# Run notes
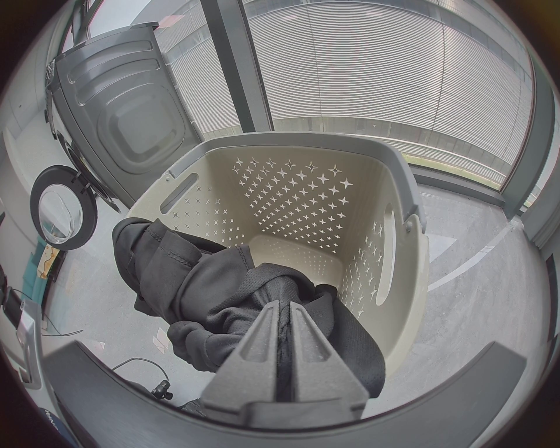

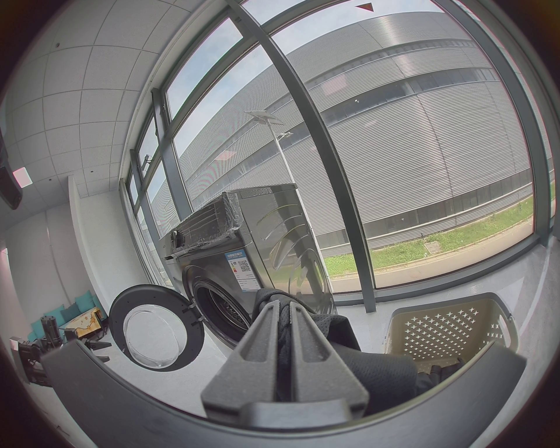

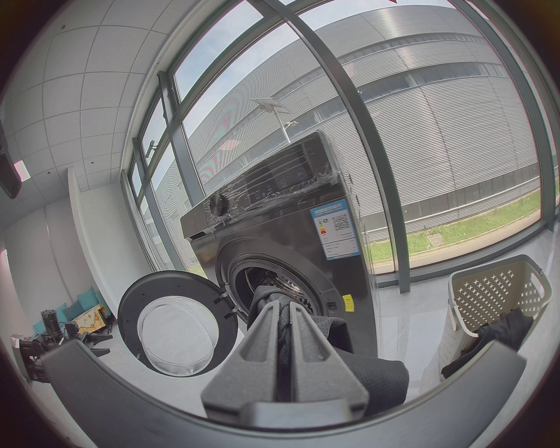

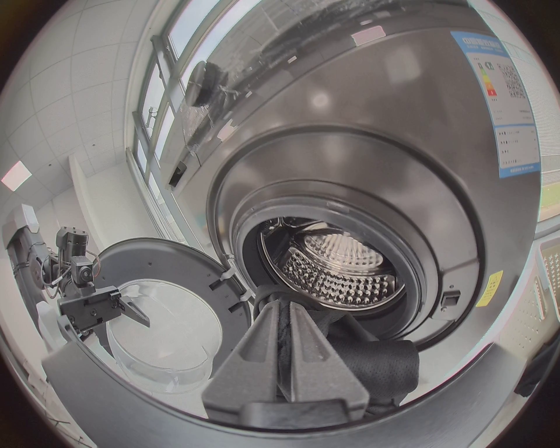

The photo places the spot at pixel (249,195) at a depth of 7.7 in.
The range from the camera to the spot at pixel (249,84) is 4.2 in.
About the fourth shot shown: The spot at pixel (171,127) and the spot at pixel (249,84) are 8.6 in apart.
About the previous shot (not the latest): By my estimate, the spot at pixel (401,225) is 24.5 in from the camera.
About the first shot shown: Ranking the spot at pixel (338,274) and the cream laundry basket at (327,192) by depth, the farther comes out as the spot at pixel (338,274).
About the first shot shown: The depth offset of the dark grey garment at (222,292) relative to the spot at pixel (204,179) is -7.7 in.
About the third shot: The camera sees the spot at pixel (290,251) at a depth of 13.1 in.
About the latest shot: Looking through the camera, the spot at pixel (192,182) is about 9.7 in away.
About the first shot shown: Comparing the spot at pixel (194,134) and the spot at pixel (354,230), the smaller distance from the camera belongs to the spot at pixel (354,230).
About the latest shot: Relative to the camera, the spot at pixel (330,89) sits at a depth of 3.3 in.
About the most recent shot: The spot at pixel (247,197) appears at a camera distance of 7.9 in.
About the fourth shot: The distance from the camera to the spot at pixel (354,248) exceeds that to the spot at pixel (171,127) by 10.4 in.
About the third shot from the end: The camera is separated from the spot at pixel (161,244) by 22.6 in.
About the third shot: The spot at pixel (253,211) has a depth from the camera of 13.1 in.
